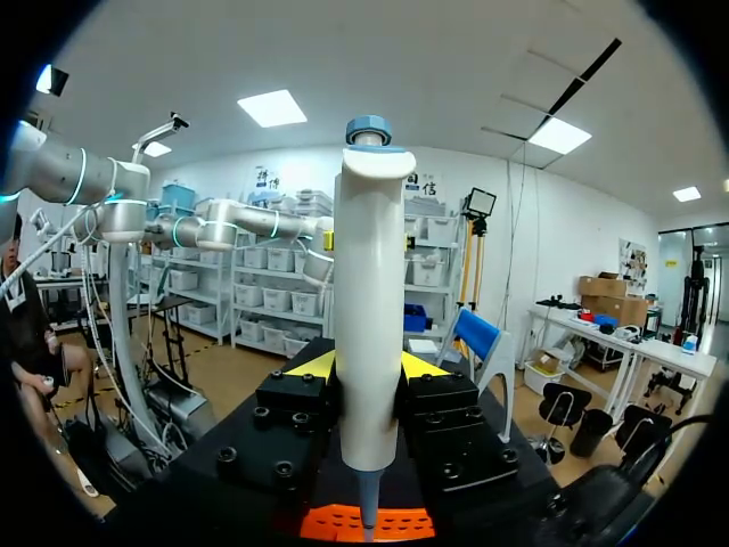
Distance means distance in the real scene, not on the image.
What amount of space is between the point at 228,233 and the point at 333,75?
1.683 meters

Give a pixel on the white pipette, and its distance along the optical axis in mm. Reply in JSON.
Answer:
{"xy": [370, 331], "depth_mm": 78}

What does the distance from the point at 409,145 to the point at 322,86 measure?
138.2 centimetres

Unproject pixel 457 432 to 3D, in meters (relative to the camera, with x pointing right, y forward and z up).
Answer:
(0.028, 0.059, -0.052)

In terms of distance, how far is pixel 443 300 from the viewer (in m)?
2.623

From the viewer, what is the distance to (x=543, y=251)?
8.347 feet

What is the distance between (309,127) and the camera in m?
2.394

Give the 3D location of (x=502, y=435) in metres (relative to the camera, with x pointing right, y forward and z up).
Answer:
(0.295, 0.372, -0.376)

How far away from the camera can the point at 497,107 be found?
162.1 centimetres

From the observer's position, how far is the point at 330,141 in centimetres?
276.2

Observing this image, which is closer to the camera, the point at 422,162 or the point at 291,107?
the point at 291,107

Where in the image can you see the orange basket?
(325, 525)

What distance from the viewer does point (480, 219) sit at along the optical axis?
2.090 meters

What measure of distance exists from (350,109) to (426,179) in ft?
3.969

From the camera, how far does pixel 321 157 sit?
2.821 metres

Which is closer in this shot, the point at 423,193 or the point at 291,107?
the point at 291,107

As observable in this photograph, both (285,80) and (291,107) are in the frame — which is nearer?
(285,80)

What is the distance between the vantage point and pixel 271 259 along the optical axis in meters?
2.383

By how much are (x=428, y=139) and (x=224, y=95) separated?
2.312 meters
